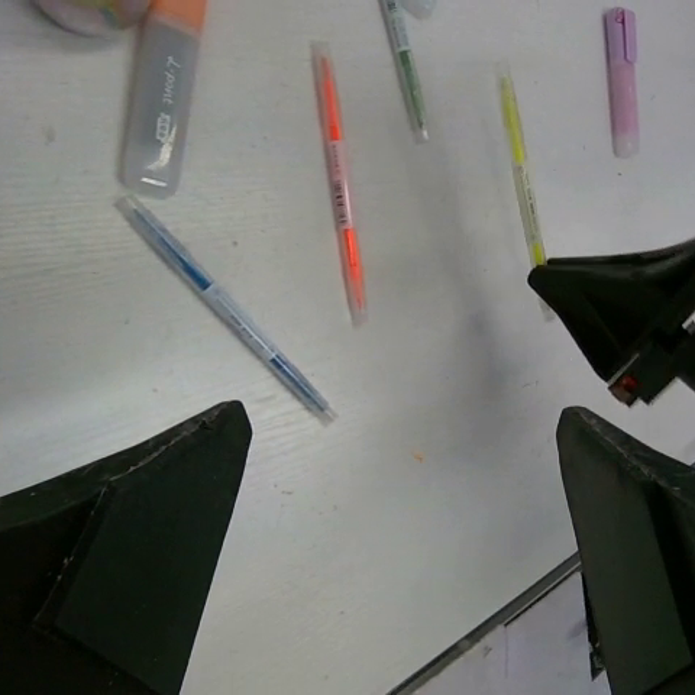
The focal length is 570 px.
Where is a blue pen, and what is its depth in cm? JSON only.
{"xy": [149, 228], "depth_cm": 26.2}
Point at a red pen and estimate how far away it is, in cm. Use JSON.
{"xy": [333, 133], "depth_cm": 31.4}
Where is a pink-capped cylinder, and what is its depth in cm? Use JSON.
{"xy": [620, 36], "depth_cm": 46.0}
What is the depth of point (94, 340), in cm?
25.4
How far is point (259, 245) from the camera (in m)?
0.30
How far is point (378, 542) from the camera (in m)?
0.35
